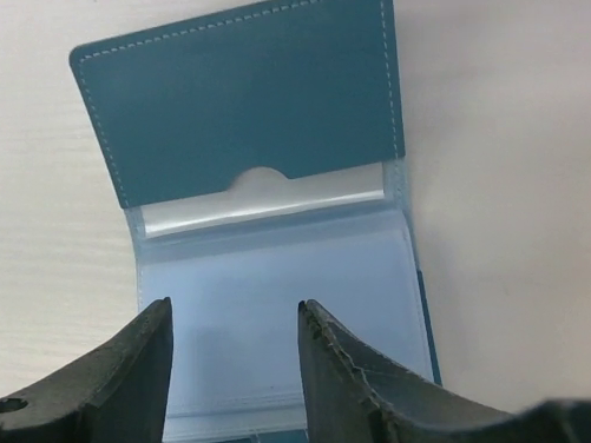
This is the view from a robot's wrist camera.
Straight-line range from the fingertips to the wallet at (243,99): 6.9 centimetres.
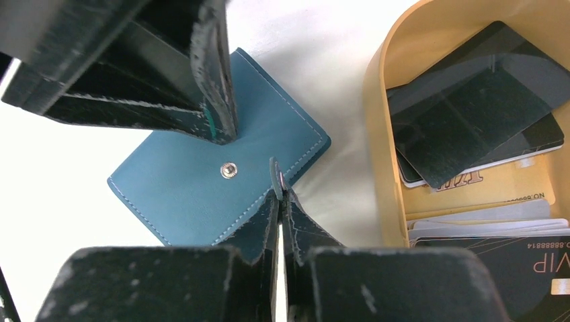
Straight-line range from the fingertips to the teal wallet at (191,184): 4.9 centimetres.
